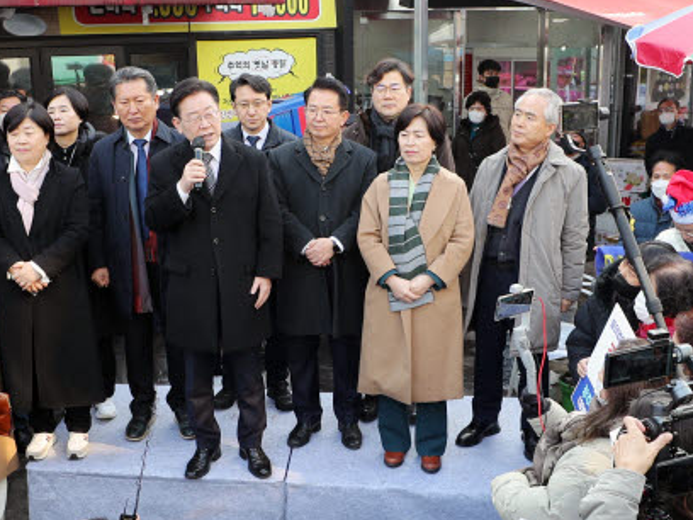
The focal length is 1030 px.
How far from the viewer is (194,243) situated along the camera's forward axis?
4793 millimetres

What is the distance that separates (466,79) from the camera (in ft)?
39.8

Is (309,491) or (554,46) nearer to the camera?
(309,491)

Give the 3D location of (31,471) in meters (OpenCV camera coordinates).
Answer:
(-1.56, 1.05, 5.09)

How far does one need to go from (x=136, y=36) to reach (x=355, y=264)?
4.35 metres

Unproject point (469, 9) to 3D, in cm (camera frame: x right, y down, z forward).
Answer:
(136, -274, 1165)

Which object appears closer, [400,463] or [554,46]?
[400,463]

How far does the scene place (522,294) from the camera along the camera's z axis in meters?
3.77

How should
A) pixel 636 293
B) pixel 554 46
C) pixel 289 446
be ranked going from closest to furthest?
pixel 636 293
pixel 289 446
pixel 554 46

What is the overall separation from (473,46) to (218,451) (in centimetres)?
834

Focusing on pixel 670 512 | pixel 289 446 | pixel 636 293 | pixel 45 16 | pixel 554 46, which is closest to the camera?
pixel 670 512

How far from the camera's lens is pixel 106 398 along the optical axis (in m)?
5.60

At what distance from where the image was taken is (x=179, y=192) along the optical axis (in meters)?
4.65

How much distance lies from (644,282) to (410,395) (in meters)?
1.86

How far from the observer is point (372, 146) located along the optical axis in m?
6.07

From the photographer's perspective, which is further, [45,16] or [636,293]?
[45,16]

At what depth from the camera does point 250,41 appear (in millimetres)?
9185

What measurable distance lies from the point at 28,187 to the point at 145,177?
582mm

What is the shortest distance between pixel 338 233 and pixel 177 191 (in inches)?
32.3

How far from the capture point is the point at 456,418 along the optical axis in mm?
5498

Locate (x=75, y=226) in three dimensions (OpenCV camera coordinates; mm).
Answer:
(-1340, -157, 5182)

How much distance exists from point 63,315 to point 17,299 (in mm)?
230

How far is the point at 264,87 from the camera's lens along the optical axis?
5865 millimetres
